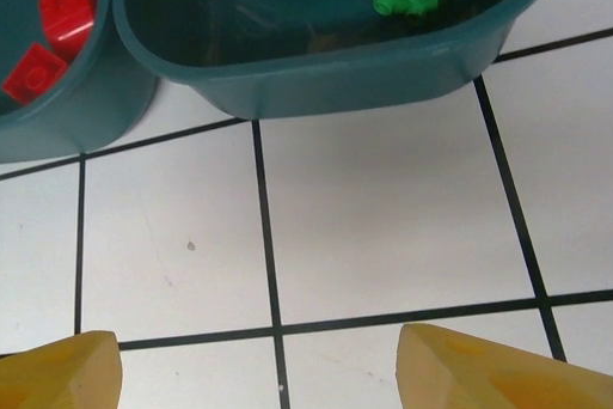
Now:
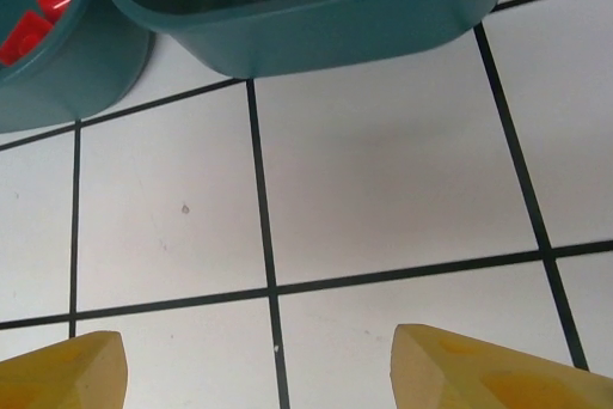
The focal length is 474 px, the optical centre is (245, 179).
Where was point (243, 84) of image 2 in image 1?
[248, 123]
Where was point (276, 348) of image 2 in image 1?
[281, 388]
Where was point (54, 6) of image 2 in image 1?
[59, 38]
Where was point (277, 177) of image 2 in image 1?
[282, 217]
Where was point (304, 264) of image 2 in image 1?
[308, 305]
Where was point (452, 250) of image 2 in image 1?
[452, 295]
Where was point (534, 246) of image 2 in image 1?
[531, 294]
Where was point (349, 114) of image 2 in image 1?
[353, 157]
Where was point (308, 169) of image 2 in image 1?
[313, 210]
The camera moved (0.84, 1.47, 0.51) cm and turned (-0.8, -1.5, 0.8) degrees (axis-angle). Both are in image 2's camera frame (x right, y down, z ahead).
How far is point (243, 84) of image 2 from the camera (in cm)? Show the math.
Same point in image 1: (248, 123)
Lens distortion: small
Without the rotation = (248, 123) rotated by (0.8, 1.5, -0.8) degrees = (260, 116)
Shift in y = 116 - 84 = 32 px
Pixels from centre = 116 - 179 = -63 px
Depth = (focal length * move down - pixels from centre * move ahead) / shift = (474 * 1.47 - (-63) * 0.51) / 32 = (696.78 - (-32.13)) / 32 = 728.91 / 32 = 22.8 cm
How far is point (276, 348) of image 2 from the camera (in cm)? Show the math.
Same point in image 1: (281, 388)
Lens distortion: small
Without the rotation = (281, 388) rotated by (0.8, 1.5, -0.8) degrees = (296, 380)
Shift in y = 380 - 348 = 32 px
Pixels from centre = 380 - 179 = 201 px
Depth = (focal length * move down - pixels from centre * move ahead) / shift = (474 * 1.47 - 201 * 0.51) / 32 = (696.78 - 102.51) / 32 = 594.27 / 32 = 18.6 cm
